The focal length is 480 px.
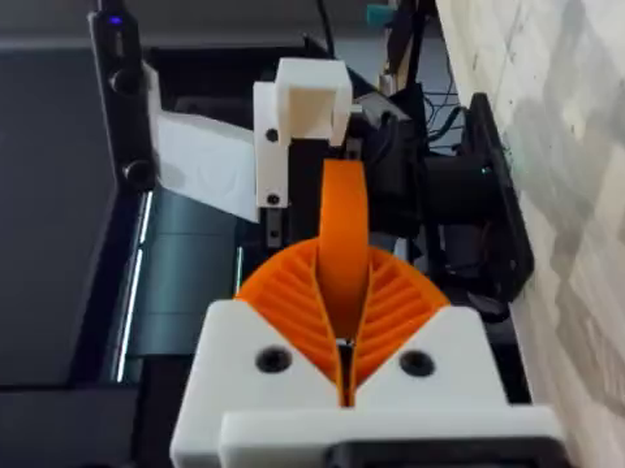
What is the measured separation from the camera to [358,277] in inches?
5.60

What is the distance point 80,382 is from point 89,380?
0.232 feet

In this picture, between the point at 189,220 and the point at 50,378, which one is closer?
the point at 50,378

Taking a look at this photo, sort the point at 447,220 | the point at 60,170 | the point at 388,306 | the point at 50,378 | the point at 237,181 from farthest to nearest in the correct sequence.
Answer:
the point at 60,170 > the point at 50,378 > the point at 447,220 > the point at 237,181 > the point at 388,306

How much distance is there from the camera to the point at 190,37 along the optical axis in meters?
3.107

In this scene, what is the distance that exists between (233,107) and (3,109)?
315.9cm

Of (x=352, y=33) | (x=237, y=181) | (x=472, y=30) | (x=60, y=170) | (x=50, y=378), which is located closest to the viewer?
(x=237, y=181)

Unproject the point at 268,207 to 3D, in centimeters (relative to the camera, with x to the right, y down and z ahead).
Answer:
(-2.6, -1.6, 28.8)

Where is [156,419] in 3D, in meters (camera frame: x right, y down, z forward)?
(-0.515, 0.616, 1.608)

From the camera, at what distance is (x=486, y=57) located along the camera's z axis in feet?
1.540

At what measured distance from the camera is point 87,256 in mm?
2428

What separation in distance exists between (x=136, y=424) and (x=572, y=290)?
1618 mm

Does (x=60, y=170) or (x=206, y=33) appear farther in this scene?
(x=206, y=33)

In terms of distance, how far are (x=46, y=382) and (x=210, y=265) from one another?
1.213m

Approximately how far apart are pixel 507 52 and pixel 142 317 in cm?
289.2

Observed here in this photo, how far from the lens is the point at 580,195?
11.28 inches

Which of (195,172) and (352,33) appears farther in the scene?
(352,33)

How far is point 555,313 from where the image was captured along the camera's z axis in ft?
1.069

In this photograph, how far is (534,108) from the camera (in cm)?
35.4

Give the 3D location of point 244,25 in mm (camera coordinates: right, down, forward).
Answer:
(-436, -1338, 3043)

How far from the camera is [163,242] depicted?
3.211 metres

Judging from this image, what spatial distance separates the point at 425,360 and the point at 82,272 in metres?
2.553

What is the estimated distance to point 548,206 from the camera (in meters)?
0.331
